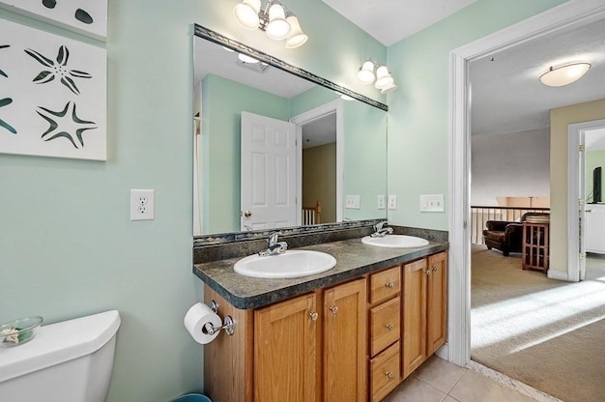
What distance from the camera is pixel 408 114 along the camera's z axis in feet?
6.78

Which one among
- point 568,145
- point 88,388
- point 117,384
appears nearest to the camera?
point 88,388

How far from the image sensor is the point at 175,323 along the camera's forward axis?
113 centimetres

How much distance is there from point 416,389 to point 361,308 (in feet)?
2.64

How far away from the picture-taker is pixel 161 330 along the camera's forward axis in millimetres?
1098

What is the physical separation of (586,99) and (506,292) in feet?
9.13

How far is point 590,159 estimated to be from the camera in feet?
18.1

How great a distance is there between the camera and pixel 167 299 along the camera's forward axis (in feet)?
3.64

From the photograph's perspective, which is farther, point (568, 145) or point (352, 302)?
point (568, 145)

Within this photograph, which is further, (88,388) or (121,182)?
(121,182)

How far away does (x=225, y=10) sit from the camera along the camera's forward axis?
1.28 metres

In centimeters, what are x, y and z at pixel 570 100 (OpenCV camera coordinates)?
(366, -137, 350)

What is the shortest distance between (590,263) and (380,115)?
17.2 ft

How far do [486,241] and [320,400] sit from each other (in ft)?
18.8

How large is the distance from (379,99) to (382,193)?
0.81 m

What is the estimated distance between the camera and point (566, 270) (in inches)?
139

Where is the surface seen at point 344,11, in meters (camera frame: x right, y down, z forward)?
(0.30, -1.34, 1.79)

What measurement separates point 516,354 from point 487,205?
19.8 ft

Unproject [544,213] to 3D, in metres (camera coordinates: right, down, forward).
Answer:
(4.37, 0.22, 4.64)

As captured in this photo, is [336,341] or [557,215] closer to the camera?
[336,341]

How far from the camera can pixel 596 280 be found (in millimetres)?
3542

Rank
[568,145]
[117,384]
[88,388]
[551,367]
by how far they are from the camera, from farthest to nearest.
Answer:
[568,145] > [551,367] > [117,384] > [88,388]

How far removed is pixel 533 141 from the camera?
5.49m
